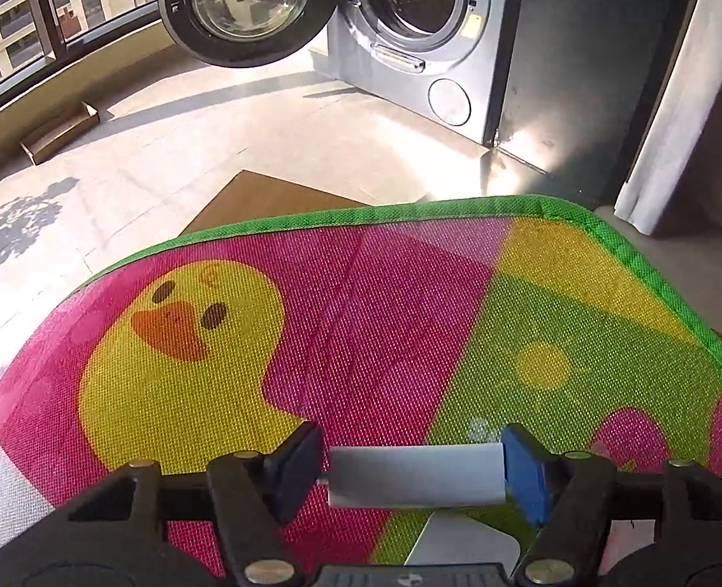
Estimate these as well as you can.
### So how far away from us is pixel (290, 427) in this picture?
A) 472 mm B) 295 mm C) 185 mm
C

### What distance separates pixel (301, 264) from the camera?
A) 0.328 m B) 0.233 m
B

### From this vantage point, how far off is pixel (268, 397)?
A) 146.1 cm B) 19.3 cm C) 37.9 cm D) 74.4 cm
B

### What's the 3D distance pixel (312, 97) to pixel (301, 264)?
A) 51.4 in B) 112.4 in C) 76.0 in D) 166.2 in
A

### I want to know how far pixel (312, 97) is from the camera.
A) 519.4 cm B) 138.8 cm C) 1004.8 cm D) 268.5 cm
B

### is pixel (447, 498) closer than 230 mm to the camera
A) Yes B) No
A

